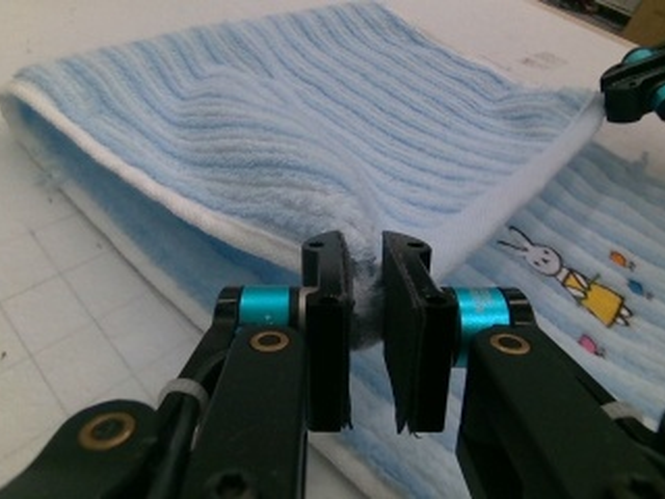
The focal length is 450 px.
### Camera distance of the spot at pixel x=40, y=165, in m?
Roughly 0.182 m.

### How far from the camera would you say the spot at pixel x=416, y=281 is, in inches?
It's roughly 3.3 in from the lens.

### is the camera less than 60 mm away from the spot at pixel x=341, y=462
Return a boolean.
False

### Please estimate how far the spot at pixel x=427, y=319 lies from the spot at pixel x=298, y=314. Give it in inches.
Close to 0.9 in.

